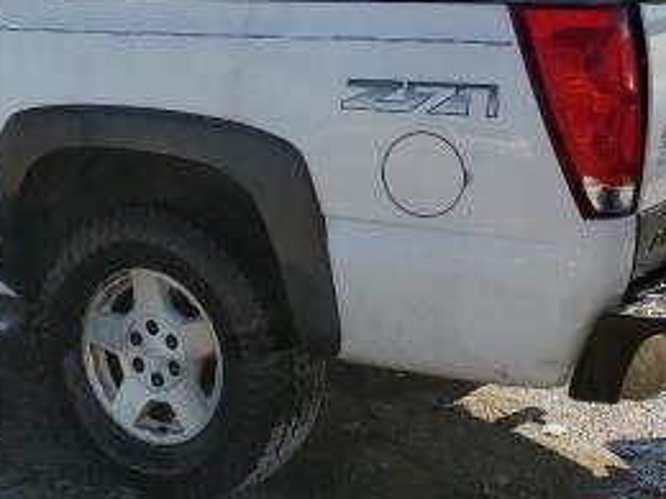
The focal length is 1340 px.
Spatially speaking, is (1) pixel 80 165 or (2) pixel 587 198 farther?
(1) pixel 80 165

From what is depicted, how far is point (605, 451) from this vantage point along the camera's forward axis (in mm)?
4606

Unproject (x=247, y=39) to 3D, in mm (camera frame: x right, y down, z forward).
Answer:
(-222, -547, 3486)

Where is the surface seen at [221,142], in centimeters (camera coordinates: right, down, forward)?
(-29, -28, 353)

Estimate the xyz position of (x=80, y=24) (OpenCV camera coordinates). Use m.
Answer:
(-0.72, -0.65, 3.81)

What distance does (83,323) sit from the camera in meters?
4.01

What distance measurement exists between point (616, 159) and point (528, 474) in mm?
1505

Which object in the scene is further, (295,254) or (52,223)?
(52,223)

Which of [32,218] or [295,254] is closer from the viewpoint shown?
[295,254]

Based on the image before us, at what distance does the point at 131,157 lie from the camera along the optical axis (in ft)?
12.8

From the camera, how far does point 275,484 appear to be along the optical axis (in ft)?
13.6

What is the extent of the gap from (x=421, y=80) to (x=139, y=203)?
1.04m

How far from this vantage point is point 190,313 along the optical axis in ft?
12.8

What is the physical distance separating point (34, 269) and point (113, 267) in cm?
44

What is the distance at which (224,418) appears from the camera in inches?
149

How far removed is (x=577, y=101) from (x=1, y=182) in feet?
5.82

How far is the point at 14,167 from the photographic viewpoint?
395cm

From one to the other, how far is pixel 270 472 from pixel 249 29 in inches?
49.9

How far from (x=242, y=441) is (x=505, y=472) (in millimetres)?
1011

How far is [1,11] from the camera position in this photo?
156 inches

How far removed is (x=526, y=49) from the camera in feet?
10.3
